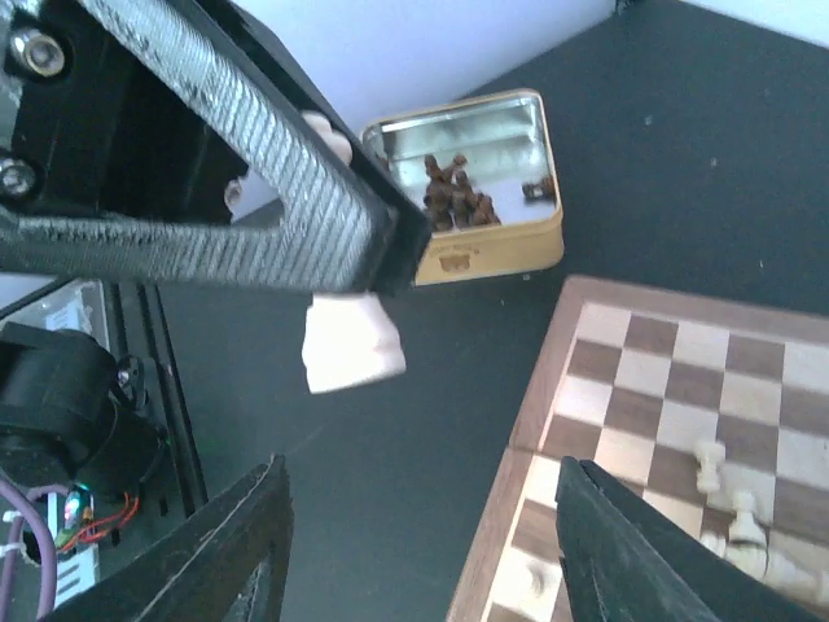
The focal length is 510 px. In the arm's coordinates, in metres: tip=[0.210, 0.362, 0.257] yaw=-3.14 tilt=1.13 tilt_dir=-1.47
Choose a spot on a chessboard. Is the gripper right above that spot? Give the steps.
Chessboard: pixel (645, 372)
Where the gripper would land: below the picture
Gap right in the picture ≈ 0.101 m
Gap up in the picture ≈ 0.142 m
Picture right, in the arm's axes = (cos(yaw), sin(yaw)) = (cos(-3.14), sin(-3.14)) = (-1.000, -0.002)
Picture up, in the arm's axes = (-sin(yaw), cos(yaw)) = (0.002, -1.000)
Move = gap right × picture right + gap up × picture up = 0.101 × (-1.000, -0.002) + 0.142 × (0.002, -1.000) = (-0.101, -0.142) m
Goal = tip + move = (0.210, 0.362) + (-0.101, -0.142) = (0.109, 0.220) m
Distance to move = √((-0.101)² + (-0.142)²) = 0.174 m
Lined up (within 0.02 m)? 0.174 ≥ 0.02, so no
